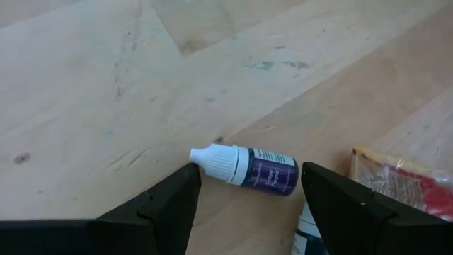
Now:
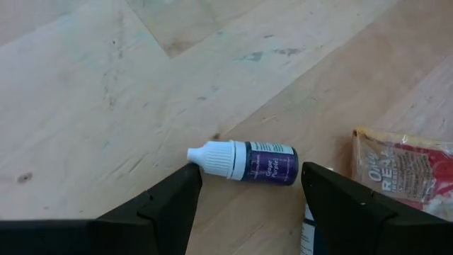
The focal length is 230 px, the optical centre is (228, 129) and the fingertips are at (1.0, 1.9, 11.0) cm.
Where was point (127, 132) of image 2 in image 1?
[130, 125]
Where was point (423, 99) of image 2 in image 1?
[420, 127]
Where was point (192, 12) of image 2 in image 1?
[211, 14]
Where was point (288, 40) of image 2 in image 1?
[299, 53]
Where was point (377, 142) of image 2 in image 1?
[374, 162]
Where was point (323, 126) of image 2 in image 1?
[323, 141]
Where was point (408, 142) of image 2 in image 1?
[403, 166]
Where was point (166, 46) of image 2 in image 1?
[180, 44]
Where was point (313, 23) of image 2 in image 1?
[325, 40]
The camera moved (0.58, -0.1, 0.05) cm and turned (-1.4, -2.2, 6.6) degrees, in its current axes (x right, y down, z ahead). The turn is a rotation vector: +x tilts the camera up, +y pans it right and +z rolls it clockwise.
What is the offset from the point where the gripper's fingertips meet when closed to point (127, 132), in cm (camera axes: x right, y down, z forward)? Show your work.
Match in image 1: (130, 125)
Lens distortion: small
Corrected for the turn = (130, 125) rotated by (1.4, 2.2, -6.6) degrees = (140, 130)
Parallax in x = 140 − 127 = 13 px
Pixels from centre = 140 − 228 = -88 px
Depth = (focal length × move right − pixels from centre × move ahead) ÷ parallax = (230 × 0.58 − (-88) × 0.05) ÷ 13 = (133.4 − (-4.4)) ÷ 13 = 137.8 ÷ 13 = 10.6 cm
Right of the camera = (x − centre x) × depth ÷ focal length = (127 − 228) × 10.6 ÷ 230 = -4.7 cm
Down from the camera = (y − centre y) × depth ÷ focal length = (132 − 129) × 10.6 ÷ 230 = 0.1 cm
From the fingertips = (right, down, depth) − fingertips = (-4.7, 0.1, 10.6) − (1.0, 1.9, 11.0) = (-5.7, -1.8, -0.4) cm
Between the fingers? no
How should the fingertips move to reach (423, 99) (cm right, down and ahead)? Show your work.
Match in image 1: (420, 127)
Lens distortion: small, but the parallax is too slight for a reliable depth
Estimated depth ≈ 12.2 cm
Right of the camera ≈ 10.5 cm
Down from the camera ≈ -1.6 cm
From the fingertips = (right, down, depth) − fingertips = (10.5, -1.6, 12.2) − (1.0, 1.9, 11.0) = (9.5, -3.5, 1.2) cm
Between the fingers? no
